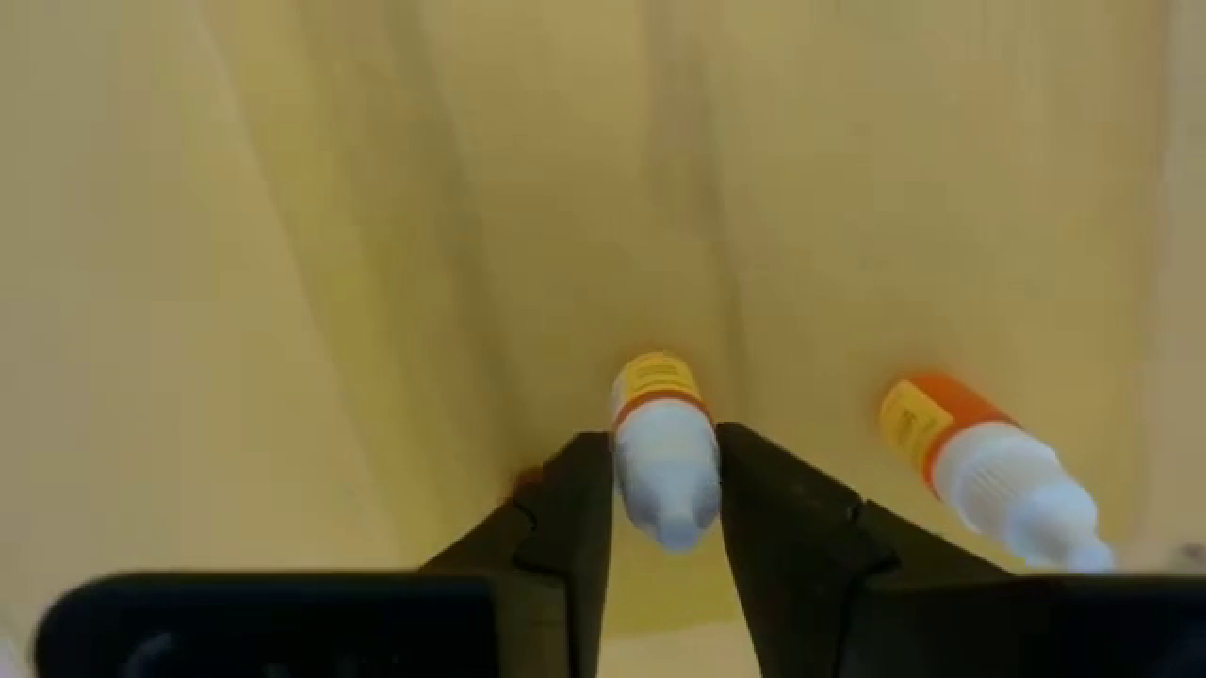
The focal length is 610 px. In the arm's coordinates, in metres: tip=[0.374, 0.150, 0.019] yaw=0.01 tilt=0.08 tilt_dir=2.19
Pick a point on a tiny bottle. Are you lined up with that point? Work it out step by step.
Tiny bottle: pixel (664, 443)
Where the gripper would land: (665, 445)
Offset right in the picture ≈ -0.001 m
Offset up in the picture ≈ 0.007 m
Picture right, in the arm's axes = (cos(yaw), sin(yaw)) = (cos(0.01), sin(0.01)) = (1.000, 0.010)
Picture up, in the arm's axes = (-sin(yaw), cos(yaw)) = (-0.010, 1.000)
Move = offset right × picture right + offset up × picture up = -0.001 × (1.000, 0.010) + 0.007 × (-0.010, 1.000) = (-0.001, 0.007) m
New position = tip + move = (0.374, 0.150) + (-0.001, 0.007) = (0.373, 0.157) m
Distance to move = √((-0.001)² + 0.007²) = 0.007 m
Lined up (within 0.02 m)? 0.007 < 0.02, so yes
